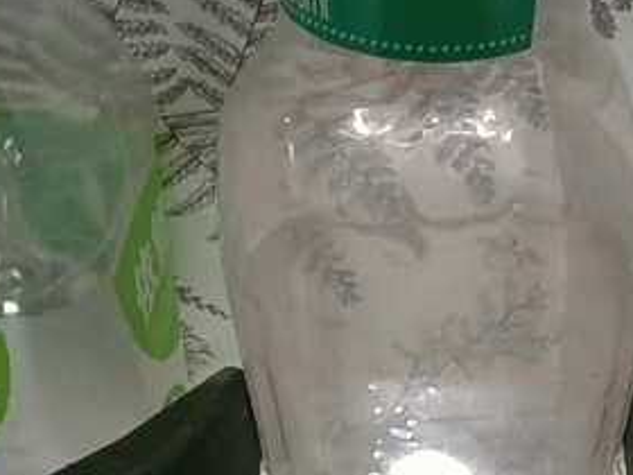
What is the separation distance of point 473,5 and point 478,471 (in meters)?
0.070

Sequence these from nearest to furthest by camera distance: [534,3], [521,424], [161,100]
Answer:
[534,3] → [521,424] → [161,100]

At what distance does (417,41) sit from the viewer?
0.338 feet

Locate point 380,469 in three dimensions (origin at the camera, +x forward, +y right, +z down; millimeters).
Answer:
(133, 10, 35)

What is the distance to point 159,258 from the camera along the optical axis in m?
0.162

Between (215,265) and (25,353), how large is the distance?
65mm

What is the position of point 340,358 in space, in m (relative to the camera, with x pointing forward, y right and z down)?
(0.123, 0.003, 0.017)

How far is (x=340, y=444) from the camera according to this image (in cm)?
13.2

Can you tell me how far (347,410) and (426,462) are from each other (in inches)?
0.59

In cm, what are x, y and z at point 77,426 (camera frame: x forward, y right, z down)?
(14.2, -3.7, 3.0)

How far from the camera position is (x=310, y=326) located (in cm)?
12.2

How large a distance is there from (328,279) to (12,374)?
49mm

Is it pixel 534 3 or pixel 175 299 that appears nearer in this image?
pixel 534 3

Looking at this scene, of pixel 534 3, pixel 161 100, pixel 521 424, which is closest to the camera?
pixel 534 3

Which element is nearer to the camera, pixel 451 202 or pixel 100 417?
pixel 451 202

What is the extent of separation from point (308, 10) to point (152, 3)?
0.057 metres

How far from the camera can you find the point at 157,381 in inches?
6.32

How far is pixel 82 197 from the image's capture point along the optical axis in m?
0.138

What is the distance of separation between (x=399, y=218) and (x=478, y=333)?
0.068 feet

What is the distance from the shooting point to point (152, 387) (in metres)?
0.159

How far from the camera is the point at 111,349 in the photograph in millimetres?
144

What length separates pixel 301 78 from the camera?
113 mm

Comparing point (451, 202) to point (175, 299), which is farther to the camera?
point (175, 299)
